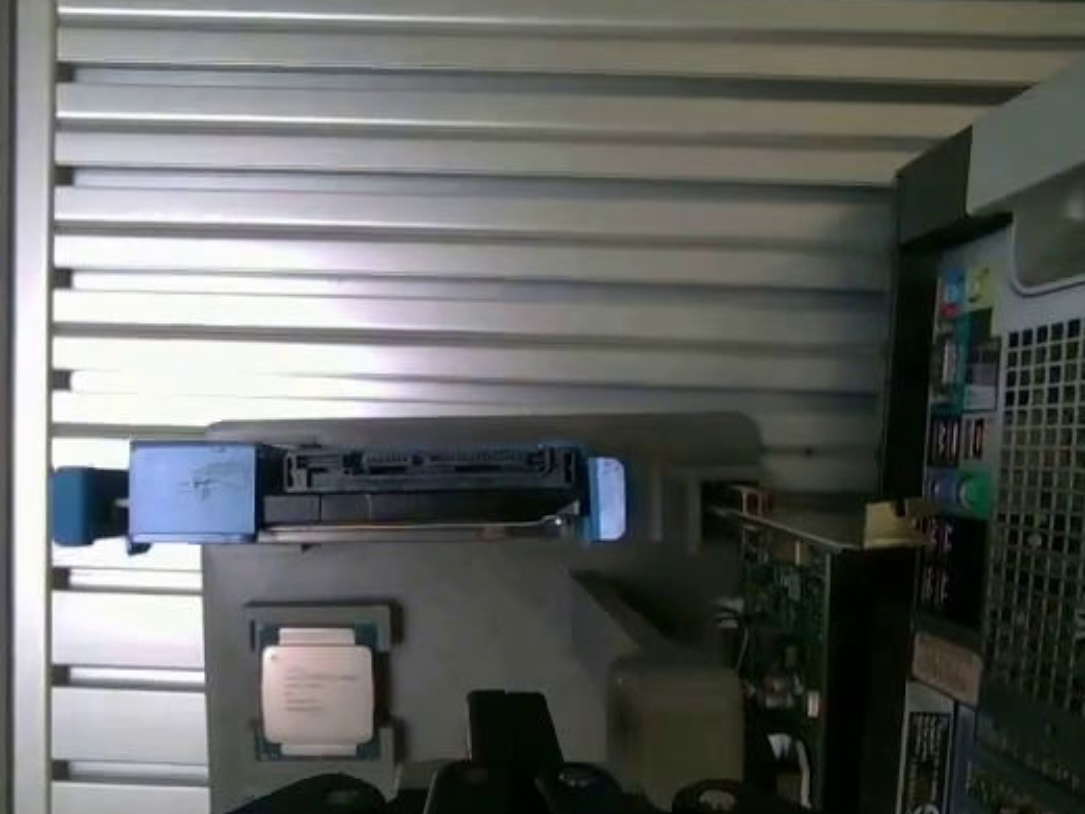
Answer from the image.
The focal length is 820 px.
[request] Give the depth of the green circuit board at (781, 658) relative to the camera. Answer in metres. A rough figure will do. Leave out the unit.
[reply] 0.26
